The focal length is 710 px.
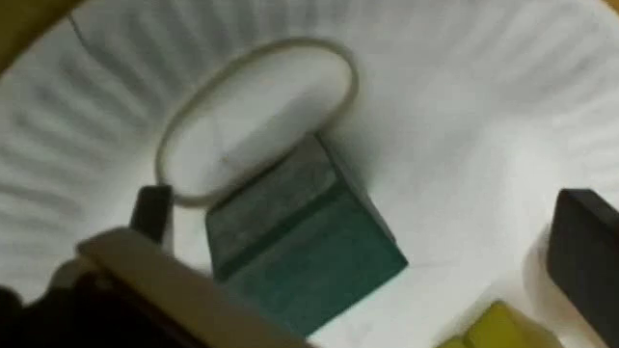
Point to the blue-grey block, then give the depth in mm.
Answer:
(311,257), 174 mm

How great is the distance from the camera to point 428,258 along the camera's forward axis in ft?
0.714

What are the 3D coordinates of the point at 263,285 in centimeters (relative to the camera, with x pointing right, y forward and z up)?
(-1.1, 17.4, -2.7)

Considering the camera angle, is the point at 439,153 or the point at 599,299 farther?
the point at 439,153

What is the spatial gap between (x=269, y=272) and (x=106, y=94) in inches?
2.43

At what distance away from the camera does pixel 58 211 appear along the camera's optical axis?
0.191 metres

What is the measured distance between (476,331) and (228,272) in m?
0.094

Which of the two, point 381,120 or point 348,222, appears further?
point 381,120

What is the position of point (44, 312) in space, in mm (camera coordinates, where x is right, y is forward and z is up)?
(-42, 109, -22)

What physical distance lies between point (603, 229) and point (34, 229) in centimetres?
14.0

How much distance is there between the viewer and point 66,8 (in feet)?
0.566

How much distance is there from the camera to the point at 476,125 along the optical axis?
0.201 meters

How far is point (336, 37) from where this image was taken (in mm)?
182

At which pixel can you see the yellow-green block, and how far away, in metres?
[502, 339], 0.227 metres

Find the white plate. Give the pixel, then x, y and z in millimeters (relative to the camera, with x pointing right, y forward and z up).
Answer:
(479, 41), at (45, 191, 35)

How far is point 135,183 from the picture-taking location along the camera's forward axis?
19.4 centimetres

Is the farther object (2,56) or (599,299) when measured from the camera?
(2,56)

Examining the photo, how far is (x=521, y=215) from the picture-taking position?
21.6cm

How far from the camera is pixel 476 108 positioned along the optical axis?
199mm

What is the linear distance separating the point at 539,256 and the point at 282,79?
0.097 m
